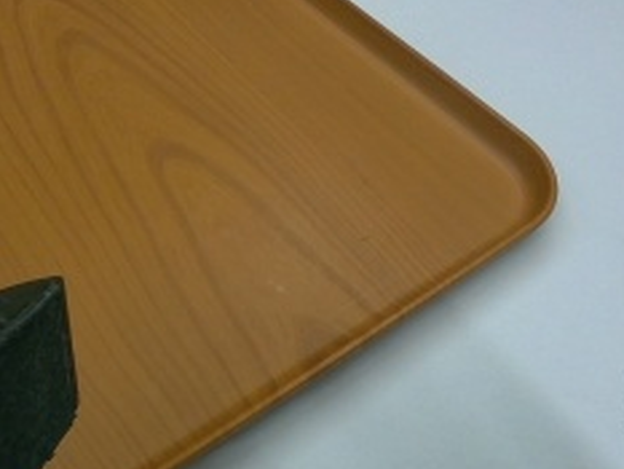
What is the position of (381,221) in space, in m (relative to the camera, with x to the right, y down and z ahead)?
(0.026, -0.005, 0.217)

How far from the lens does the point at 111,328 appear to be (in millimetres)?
180

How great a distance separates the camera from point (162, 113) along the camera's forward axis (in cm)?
24.4

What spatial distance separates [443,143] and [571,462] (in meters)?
0.133

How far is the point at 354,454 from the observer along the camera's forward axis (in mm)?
165

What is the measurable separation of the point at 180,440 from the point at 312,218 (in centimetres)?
9.2

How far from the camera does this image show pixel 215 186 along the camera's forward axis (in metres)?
0.221

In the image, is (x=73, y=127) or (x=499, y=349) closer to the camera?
(x=499, y=349)

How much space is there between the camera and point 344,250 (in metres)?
0.207

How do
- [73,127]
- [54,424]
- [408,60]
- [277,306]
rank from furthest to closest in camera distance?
[408,60]
[73,127]
[277,306]
[54,424]

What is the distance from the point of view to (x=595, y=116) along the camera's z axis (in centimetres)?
27.2

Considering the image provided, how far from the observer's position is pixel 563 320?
201 mm

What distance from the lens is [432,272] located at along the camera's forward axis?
0.205 meters

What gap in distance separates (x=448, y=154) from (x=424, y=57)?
0.178ft

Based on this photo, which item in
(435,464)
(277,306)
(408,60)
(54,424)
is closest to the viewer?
(54,424)

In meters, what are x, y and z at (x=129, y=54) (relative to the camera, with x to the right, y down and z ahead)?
(-0.083, -0.081, 0.267)

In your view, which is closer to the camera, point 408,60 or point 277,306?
point 277,306

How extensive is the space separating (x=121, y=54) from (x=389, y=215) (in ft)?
0.476

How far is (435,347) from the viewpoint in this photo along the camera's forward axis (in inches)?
7.48

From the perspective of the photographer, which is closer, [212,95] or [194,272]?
[194,272]

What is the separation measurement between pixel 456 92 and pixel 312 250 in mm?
105

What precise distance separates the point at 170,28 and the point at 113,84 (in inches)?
1.89

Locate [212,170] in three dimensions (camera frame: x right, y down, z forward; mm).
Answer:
(-38, -25, 226)
